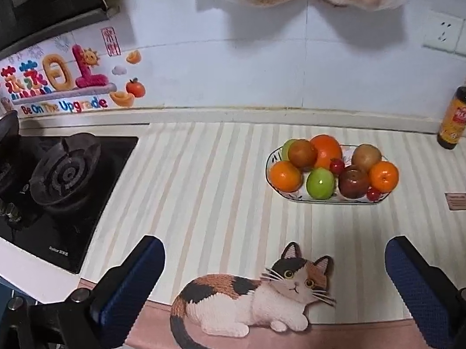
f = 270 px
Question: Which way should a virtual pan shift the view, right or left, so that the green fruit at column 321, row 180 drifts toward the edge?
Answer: left

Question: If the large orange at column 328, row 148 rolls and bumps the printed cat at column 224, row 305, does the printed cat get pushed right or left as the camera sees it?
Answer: left

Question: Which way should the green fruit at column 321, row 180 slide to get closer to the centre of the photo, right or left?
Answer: left

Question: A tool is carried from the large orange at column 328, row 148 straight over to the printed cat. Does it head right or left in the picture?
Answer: left

